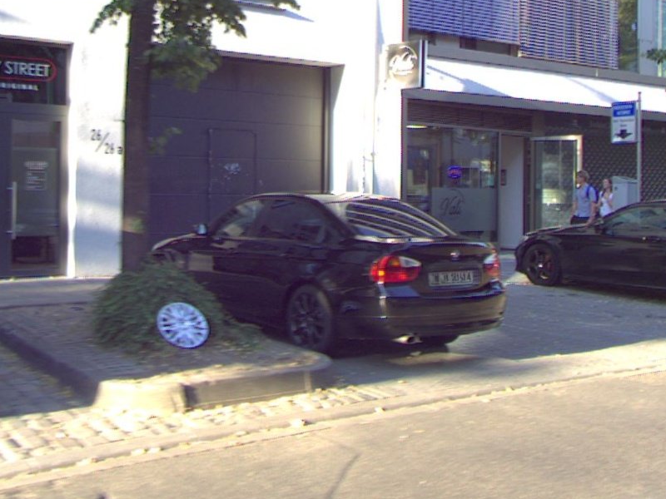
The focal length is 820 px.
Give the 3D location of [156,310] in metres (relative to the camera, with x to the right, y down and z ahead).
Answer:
(-1.43, 0.48, 6.58)

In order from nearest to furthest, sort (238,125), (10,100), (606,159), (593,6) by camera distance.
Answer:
1. (10,100)
2. (238,125)
3. (593,6)
4. (606,159)

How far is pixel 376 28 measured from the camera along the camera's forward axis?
49.8 ft

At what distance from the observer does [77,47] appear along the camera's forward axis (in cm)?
1164

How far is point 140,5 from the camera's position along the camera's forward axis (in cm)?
697

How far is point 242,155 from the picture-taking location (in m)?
14.3

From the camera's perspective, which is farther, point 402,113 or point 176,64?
point 402,113

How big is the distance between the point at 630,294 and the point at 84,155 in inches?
319

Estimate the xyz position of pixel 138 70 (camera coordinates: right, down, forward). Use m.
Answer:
(-1.73, -1.53, 7.06)

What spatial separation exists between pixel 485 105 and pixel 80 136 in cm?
925

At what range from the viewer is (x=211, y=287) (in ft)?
23.1

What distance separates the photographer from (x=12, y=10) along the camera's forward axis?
11.0 metres

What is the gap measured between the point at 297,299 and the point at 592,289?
668cm

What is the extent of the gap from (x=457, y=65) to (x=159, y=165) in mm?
6652

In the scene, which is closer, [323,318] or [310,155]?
[323,318]

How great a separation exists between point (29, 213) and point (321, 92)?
5.97m

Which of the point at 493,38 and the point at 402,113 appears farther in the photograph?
the point at 493,38

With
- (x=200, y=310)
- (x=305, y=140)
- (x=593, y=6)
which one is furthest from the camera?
(x=593, y=6)

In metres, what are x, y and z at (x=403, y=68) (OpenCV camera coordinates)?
(1.23, -3.09, 14.69)

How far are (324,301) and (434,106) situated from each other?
1004 centimetres

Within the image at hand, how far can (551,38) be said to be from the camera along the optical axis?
18.6m

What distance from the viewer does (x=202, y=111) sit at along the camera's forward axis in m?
13.7

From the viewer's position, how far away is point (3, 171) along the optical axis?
1129 centimetres
